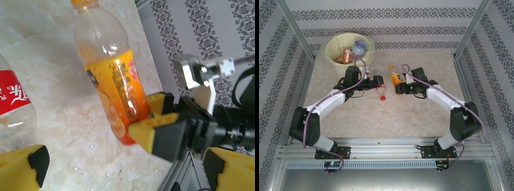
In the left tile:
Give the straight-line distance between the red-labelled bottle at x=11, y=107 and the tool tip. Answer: I estimate 0.149 m.
